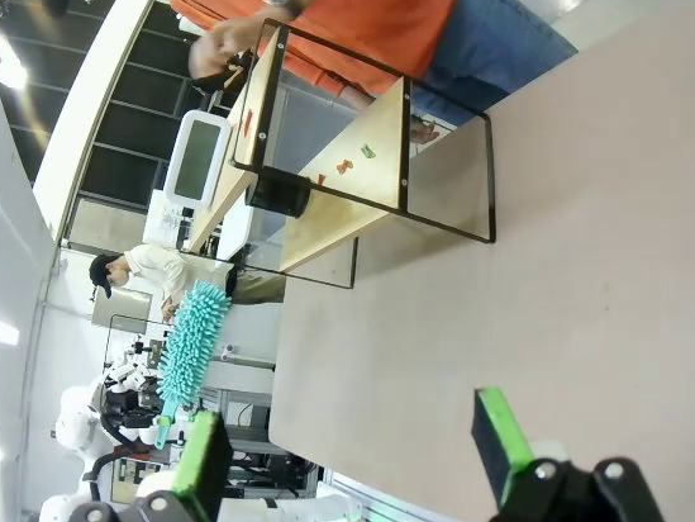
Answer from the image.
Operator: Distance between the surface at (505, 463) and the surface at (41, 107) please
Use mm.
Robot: 6406 mm.
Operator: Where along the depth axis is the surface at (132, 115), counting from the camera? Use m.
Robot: 5.283 m.
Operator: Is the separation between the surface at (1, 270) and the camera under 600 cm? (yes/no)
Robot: Yes.
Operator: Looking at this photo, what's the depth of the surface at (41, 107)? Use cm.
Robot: 468.5 cm.
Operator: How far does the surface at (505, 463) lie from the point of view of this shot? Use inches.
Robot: 4.0 in.
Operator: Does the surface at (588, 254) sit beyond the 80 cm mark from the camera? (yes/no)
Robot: No.
